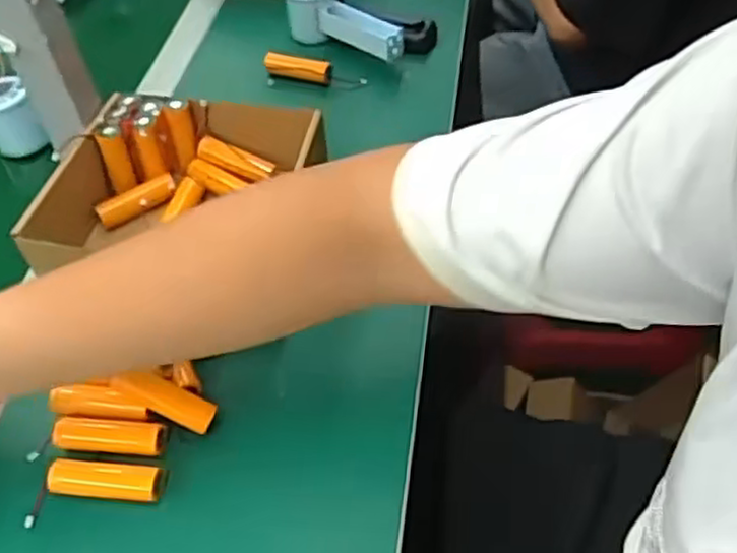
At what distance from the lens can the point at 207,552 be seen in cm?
50.5

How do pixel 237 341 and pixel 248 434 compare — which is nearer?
pixel 237 341

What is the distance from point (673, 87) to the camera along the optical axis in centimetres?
29.6

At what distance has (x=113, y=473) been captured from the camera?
0.483 metres

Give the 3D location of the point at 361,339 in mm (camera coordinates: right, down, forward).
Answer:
(-5, 45, 524)

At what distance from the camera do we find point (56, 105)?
24.01 inches

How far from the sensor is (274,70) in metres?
0.781

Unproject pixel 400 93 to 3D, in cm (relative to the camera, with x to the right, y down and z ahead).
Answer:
(3.4, -19.7, 78.0)

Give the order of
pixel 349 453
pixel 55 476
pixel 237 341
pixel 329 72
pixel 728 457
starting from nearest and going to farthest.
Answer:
pixel 728 457
pixel 237 341
pixel 55 476
pixel 349 453
pixel 329 72

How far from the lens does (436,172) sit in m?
0.364

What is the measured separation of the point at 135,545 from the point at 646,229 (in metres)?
0.392

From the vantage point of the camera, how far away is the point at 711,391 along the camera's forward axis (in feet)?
1.055

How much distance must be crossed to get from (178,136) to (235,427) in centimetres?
28.2

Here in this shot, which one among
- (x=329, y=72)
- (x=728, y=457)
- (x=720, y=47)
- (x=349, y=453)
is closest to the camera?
(x=720, y=47)

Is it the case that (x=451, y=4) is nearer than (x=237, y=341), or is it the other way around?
(x=237, y=341)

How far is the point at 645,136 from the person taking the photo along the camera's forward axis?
0.299 metres

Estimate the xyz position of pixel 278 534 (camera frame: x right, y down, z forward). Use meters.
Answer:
(-0.064, 0.182, 0.515)

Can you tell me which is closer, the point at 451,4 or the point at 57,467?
the point at 57,467

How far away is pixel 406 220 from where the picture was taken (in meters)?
0.363

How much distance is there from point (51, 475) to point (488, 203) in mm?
339

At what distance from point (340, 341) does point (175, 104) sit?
27.3 centimetres

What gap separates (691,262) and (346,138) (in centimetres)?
54.1

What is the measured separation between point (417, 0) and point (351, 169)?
62.5 centimetres
